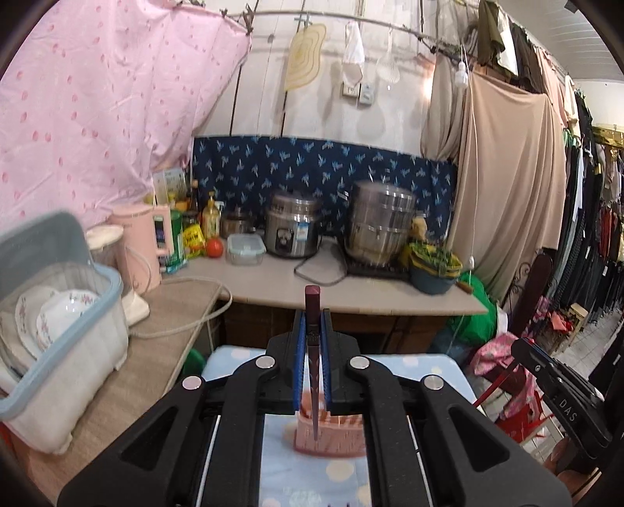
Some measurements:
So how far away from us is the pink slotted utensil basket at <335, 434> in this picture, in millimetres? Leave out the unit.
285
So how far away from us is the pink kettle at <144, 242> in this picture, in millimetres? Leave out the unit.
559
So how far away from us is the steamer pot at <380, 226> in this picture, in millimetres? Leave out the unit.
891
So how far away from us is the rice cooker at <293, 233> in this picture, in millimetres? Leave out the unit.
971
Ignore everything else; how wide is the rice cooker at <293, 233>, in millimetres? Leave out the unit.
228
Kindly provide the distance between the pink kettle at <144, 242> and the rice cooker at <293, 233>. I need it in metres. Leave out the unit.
0.575
